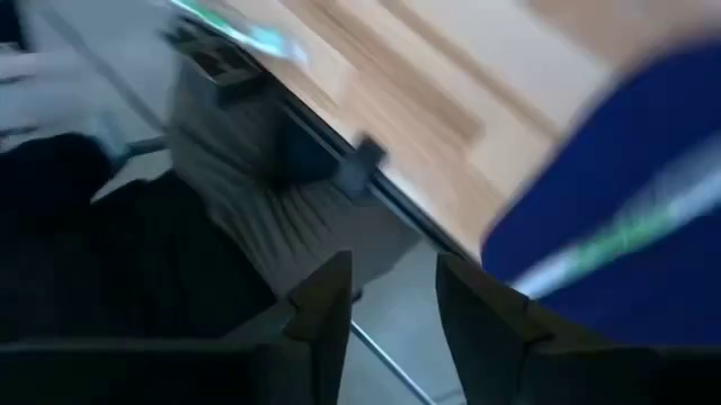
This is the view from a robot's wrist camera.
Is pixel (624, 33) less than 3 inches out from the lens? Return JSON. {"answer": false}
Is pixel (571, 268) less than 7.1 inches out from the lens? Return JSON. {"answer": false}
Is pixel (531, 108) less than 5 inches out from the lens? Return JSON. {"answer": false}
Is pixel (424, 66) less than 20 inches out from the lens? Return JSON. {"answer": true}
Is pixel (623, 208) less than 4.7 inches out from the lens? Return JSON. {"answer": false}
Is pixel (412, 84) less than 6 inches out from the lens? Return JSON. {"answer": false}
Please tell me the depth of pixel (284, 41) as seen from the camera. (in inches) Return JSON. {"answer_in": 10.8}
